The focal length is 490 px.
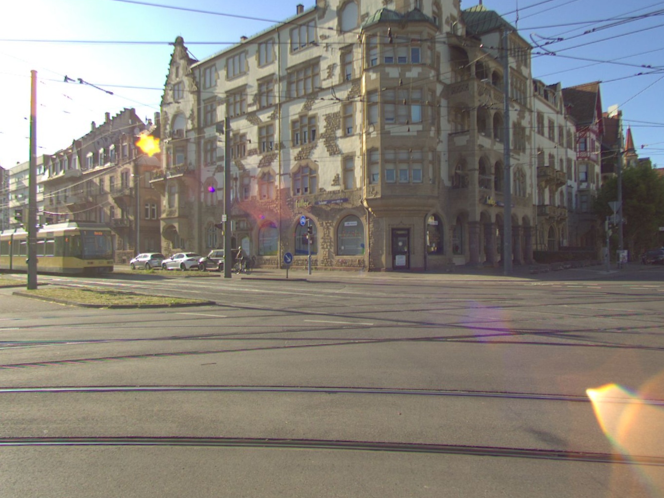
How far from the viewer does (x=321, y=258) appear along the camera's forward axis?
34.8 metres

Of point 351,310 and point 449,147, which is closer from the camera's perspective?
point 351,310

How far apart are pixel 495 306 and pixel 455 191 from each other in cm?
2309

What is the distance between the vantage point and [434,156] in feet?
102

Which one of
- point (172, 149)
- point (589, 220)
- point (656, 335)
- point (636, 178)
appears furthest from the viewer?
point (589, 220)

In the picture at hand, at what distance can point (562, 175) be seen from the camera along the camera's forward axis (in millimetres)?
51203

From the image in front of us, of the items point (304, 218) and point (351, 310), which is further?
point (304, 218)

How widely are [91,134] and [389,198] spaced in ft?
164

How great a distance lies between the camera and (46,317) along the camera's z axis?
406 inches

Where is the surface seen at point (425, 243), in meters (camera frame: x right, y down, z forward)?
(6.05, -0.35, 31.97)

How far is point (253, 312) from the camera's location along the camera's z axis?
35.9 feet

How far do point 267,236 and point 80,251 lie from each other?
14.9 meters

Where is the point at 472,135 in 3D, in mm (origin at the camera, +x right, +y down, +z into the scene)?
(9373, -7426, 33228)

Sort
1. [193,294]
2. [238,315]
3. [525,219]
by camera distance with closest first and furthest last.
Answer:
[238,315], [193,294], [525,219]

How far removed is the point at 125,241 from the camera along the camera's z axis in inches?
2152

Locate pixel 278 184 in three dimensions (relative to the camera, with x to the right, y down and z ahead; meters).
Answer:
(-4.15, -4.89, 37.73)

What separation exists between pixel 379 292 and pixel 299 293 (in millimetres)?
2619

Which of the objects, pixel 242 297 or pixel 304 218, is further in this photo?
pixel 304 218

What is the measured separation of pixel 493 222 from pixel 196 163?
26466 mm

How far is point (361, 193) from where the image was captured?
32.3 meters

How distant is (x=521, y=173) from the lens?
39517 millimetres

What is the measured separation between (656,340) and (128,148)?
181ft

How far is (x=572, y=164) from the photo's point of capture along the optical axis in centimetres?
5809
